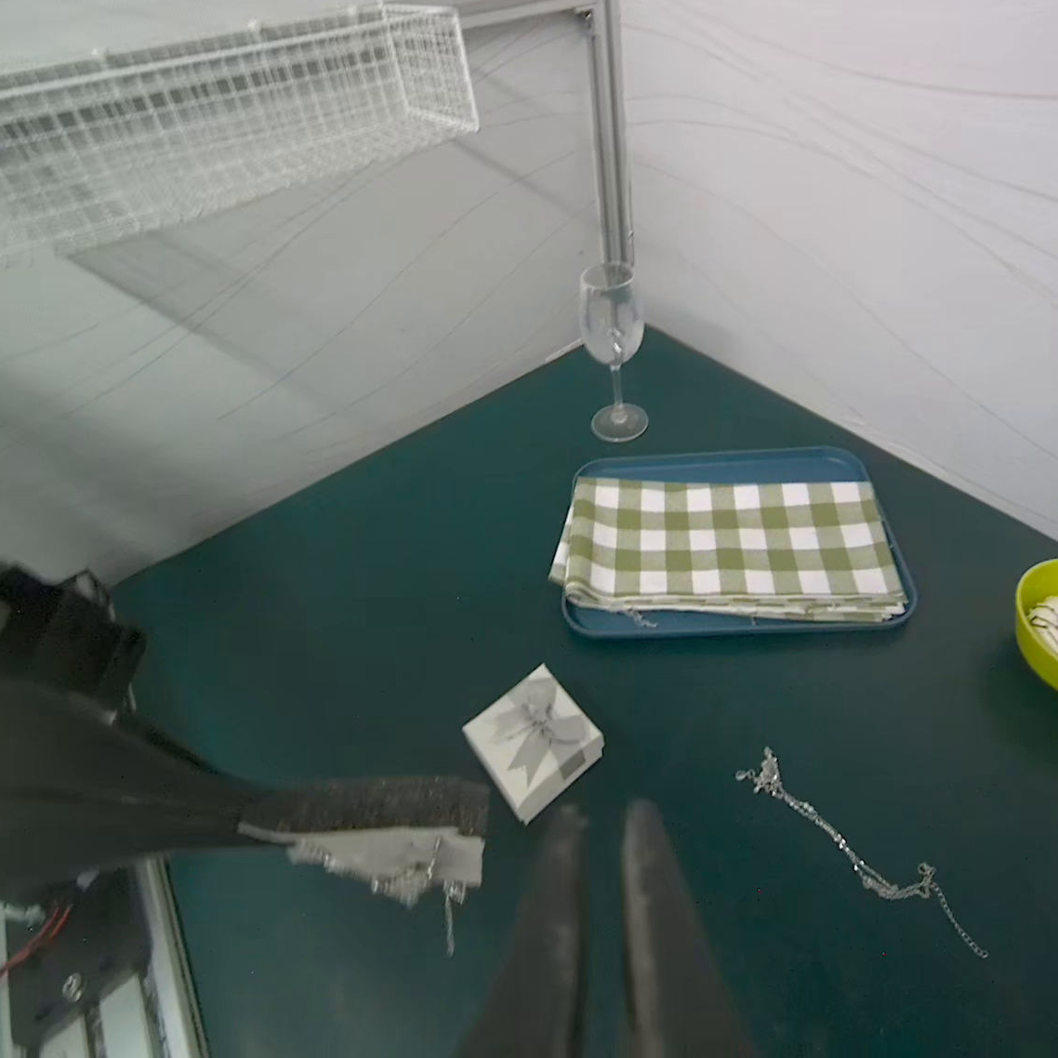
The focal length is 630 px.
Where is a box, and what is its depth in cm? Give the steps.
Location: (534, 738)
Opposite edges: (499, 699), (567, 785)
Apparent size = √((567 − 499)² + (785 − 699)²) = 110 px
Actual size ≈ 7.6 cm
Depth = focal length × actual size ÷ apparent size = 630 × 7.6 ÷ 110 = 43.5 cm
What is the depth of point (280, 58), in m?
0.550
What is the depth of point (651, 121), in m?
0.785
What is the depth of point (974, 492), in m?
0.667
